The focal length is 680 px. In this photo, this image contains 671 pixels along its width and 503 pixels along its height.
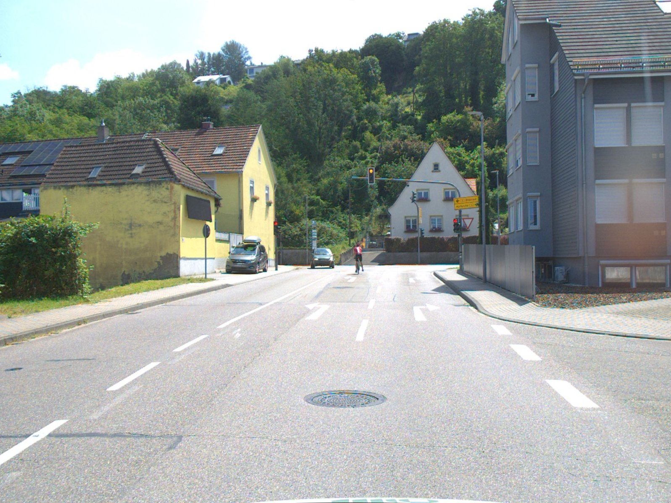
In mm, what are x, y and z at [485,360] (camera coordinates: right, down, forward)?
(2096, 1451, 9430)

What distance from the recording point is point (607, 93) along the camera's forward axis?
24.2 meters

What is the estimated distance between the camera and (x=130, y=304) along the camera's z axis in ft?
59.6

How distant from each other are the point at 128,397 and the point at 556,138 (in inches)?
946

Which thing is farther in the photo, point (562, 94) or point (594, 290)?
point (562, 94)

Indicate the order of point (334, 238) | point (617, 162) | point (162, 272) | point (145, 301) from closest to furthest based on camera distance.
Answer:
point (145, 301) → point (617, 162) → point (162, 272) → point (334, 238)

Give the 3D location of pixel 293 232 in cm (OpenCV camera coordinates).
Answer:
(-425, -187, 6884)

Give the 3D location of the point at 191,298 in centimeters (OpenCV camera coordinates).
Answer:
(-469, 145, 2218)

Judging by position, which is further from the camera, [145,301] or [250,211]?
[250,211]

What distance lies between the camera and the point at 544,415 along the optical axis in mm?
6257

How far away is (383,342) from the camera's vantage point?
11152mm

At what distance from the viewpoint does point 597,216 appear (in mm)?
24307

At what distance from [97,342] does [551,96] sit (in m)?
22.8

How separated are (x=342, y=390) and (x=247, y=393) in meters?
1.03

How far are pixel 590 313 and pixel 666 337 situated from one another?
143 inches

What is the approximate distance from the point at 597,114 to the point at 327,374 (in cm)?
1924

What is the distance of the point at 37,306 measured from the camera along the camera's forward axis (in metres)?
16.5

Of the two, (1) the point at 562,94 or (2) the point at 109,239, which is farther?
(2) the point at 109,239

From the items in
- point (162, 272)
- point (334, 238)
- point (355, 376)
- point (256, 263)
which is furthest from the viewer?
point (334, 238)

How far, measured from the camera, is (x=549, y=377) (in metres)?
8.16

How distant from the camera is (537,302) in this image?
695 inches

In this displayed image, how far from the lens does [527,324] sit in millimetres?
14108

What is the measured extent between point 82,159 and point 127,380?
1263 inches
